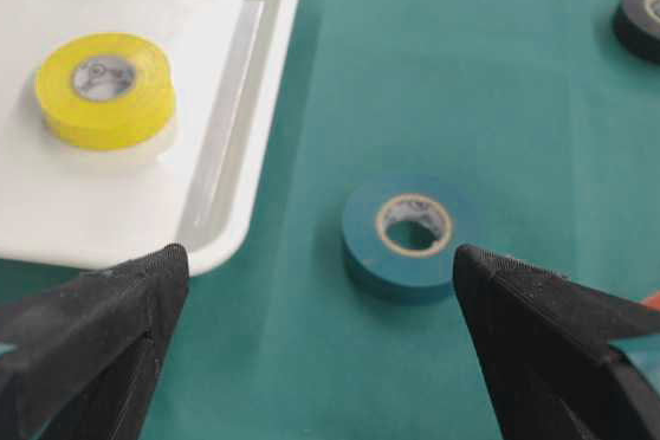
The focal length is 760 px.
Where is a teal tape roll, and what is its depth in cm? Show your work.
Position in the image: (402, 275)
Edges: (343, 238), (476, 238)
Size in pixels = 476 - 343 = 133 px
Physical size ≈ 6.6 cm
Distance from the camera = focal length * physical size / size in pixels = 760 * 6.6 / 133 = 37.7 cm
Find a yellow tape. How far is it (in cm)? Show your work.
Position in the image: (105, 97)
Edges: (39, 104), (170, 79)
Size in pixels = sqrt((170 - 39)^2 + (104 - 79)^2) = 133 px
Physical size ≈ 7.2 cm
Distance from the camera = focal length * physical size / size in pixels = 760 * 7.2 / 133 = 41.1 cm
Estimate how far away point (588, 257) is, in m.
0.392
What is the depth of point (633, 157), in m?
0.435
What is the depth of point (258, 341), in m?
0.357
